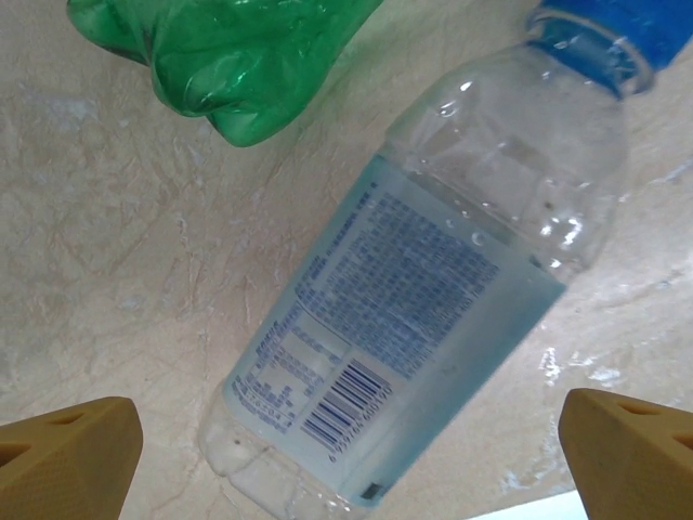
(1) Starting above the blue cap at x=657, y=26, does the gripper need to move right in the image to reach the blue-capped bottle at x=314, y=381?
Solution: No.
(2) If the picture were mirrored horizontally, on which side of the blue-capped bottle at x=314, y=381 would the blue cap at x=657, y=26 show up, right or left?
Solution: Left.
